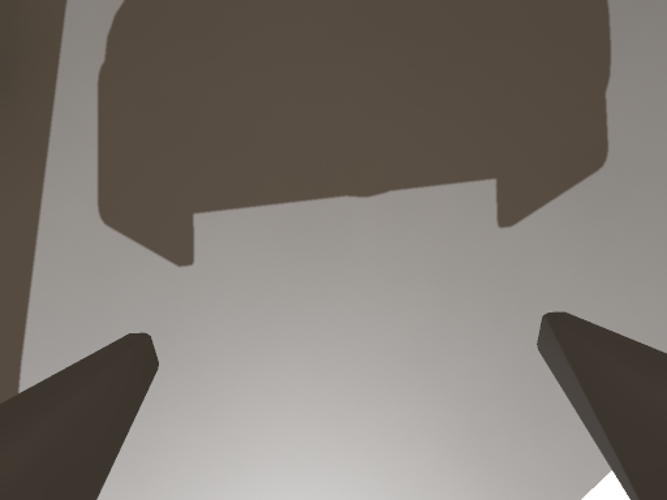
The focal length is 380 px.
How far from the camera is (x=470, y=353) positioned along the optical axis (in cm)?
12.9

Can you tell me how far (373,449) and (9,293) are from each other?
129 mm

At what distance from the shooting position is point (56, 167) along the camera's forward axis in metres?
0.132

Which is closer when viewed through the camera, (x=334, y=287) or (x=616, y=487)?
(x=334, y=287)

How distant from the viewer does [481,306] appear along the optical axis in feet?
0.430

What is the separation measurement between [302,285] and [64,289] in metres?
0.079

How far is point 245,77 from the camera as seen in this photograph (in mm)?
138

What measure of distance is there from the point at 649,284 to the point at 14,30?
243 mm

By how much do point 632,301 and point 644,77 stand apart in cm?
8.5

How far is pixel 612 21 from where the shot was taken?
147 mm

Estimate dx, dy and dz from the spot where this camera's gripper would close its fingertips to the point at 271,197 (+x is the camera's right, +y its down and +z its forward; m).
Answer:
(-0.025, -0.042, 0.035)

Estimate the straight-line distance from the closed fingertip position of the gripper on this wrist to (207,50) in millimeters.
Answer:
115

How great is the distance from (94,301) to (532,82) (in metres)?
0.173

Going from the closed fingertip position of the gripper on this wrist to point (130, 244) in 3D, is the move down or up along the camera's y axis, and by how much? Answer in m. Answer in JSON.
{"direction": "up", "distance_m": 0.025}

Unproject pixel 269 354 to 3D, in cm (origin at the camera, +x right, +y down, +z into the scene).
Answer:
(-2.1, 3.5, 12.6)

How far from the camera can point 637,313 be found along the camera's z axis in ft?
0.435

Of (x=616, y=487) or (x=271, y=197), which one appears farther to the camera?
(x=616, y=487)

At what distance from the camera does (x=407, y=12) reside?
144 mm

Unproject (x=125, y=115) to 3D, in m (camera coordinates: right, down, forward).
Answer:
(-0.073, -0.048, 0.135)

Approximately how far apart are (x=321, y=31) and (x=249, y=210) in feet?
0.236

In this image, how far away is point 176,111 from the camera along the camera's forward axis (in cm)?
13.6

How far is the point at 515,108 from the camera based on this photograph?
141 millimetres

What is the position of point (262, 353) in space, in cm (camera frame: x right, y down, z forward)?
(-2.3, 3.4, 12.6)

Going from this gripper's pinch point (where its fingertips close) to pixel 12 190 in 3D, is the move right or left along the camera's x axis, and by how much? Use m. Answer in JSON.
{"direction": "left", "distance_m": 0.112}
